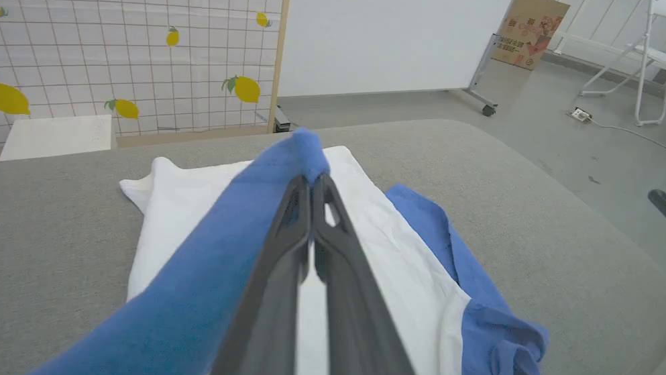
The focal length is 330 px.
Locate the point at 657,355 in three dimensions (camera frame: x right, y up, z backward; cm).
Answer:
(36.5, -19.0, -39.2)

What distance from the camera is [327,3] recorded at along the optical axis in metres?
1.071

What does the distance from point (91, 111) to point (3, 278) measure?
698 mm

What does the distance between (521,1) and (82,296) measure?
2949mm

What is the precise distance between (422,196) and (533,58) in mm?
2684

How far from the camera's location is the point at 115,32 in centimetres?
70.4

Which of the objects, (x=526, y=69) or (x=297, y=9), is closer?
(x=297, y=9)

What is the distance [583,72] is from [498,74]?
1.083m

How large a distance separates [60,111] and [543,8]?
2882 mm

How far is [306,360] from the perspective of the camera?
279 mm

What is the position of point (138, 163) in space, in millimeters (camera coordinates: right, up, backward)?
(-255, 31, -409)

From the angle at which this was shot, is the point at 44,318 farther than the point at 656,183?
No

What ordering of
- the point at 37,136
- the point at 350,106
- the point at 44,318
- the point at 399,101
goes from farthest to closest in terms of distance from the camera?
1. the point at 399,101
2. the point at 350,106
3. the point at 37,136
4. the point at 44,318

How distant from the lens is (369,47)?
1.280m

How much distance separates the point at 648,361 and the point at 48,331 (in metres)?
0.591

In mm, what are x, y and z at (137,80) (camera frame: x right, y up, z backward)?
(-515, 281, -803)

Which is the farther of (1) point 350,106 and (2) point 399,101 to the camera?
(2) point 399,101

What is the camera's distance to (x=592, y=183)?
1.416 meters

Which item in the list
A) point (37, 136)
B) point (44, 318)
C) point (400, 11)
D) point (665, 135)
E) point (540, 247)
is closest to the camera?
point (44, 318)

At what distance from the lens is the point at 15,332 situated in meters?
0.236

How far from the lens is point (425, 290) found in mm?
358

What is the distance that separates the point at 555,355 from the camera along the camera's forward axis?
0.354 metres

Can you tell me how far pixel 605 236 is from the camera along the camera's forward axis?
0.540m
